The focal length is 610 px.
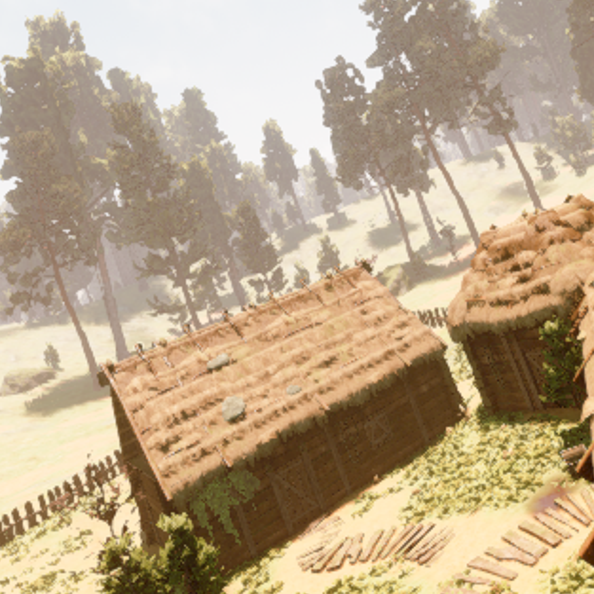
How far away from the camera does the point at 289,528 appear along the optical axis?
24196mm

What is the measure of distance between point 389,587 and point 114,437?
39314 mm

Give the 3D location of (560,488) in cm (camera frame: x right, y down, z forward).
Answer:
(694, 487, 1622)

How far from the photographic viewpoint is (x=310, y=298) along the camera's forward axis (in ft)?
95.8

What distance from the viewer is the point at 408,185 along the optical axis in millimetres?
75268

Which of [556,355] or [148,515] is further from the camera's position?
[148,515]

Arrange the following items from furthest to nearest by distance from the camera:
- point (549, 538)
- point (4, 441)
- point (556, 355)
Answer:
1. point (4, 441)
2. point (556, 355)
3. point (549, 538)

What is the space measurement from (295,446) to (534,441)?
909 centimetres

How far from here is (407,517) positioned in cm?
2018

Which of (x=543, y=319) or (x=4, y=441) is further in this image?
(x=4, y=441)

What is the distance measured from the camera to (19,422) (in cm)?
6484

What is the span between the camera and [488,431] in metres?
22.2

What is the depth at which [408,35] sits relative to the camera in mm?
70343

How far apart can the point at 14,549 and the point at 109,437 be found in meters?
20.3

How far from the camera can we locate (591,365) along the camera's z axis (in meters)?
12.3

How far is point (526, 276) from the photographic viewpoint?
20558 mm

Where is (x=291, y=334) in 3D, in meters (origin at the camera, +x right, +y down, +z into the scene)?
(-0.06, 1.41, 27.60)

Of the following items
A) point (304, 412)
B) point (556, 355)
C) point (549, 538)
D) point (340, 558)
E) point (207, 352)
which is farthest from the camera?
point (207, 352)

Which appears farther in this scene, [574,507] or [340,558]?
[340,558]

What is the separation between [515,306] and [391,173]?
53049mm

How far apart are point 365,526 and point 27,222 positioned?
63495 mm

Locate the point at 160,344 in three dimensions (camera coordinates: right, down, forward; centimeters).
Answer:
(-536, 163, 2696)

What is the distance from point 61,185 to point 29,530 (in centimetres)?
4591
